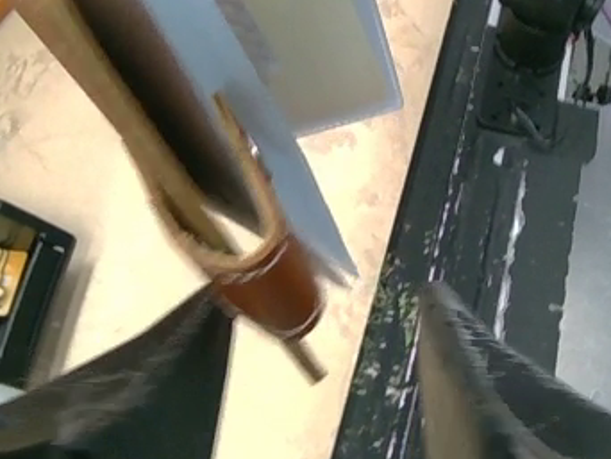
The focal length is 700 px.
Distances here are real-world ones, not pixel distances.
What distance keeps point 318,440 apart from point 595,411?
455 mm

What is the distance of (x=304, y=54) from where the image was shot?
14.1 centimetres

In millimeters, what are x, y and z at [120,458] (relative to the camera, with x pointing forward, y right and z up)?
(81, -20, -25)

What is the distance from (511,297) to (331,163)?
7.64 inches

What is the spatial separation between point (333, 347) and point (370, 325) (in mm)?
36

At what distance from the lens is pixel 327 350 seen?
1.786ft

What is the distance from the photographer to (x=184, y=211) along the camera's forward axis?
0.332 feet

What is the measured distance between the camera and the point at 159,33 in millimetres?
85

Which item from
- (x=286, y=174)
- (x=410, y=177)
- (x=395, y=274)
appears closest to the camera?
(x=286, y=174)

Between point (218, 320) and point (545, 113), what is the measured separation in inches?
22.22

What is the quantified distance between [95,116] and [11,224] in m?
0.15

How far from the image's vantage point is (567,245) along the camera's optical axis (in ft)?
1.88

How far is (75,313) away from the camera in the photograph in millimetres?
560

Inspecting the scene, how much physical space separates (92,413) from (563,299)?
20.73 inches

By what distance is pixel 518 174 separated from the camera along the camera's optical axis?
60.6cm

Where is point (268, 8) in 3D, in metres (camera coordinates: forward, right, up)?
(0.132, -0.007, 0.043)

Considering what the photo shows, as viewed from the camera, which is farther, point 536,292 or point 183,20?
point 536,292

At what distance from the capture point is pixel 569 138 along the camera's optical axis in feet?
2.04

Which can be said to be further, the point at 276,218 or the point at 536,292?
the point at 536,292

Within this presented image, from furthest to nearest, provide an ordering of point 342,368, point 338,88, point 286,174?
point 342,368 > point 338,88 > point 286,174

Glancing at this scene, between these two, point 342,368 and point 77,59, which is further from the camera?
point 342,368

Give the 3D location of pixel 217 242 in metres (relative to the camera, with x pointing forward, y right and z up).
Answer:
(0.103, -0.013, -0.002)

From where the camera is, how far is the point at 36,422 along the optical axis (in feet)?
0.25
